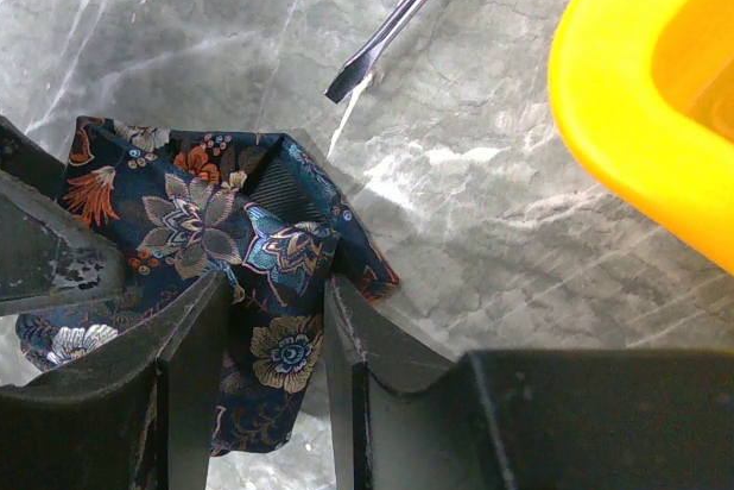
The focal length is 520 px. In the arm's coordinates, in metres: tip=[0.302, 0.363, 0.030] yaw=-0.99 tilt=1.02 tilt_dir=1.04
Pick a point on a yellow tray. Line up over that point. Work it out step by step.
Yellow tray: at (670, 57)
Going straight down, the gripper lands at: (276, 283)
Gap right in the image ≈ 0.093 m
Gap up in the image ≈ 0.039 m
Image right, in the arm's axes = (cos(yaw), sin(yaw)) = (cos(-0.99), sin(-0.99)) = (0.549, -0.836)
Image up, in the arm's axes = (-sin(yaw), cos(yaw)) = (0.836, 0.549)
Move = gap right × image right + gap up × image up = 0.093 × (0.549, -0.836) + 0.039 × (0.836, 0.549) = (0.084, -0.056) m
New position = tip + move = (0.302, 0.363) + (0.084, -0.056) = (0.386, 0.307) m
Length of the move = √(0.084² + (-0.056)²) = 0.101 m
Lined up before the move (within 0.02 m)? 0.101 ≥ 0.02, so no
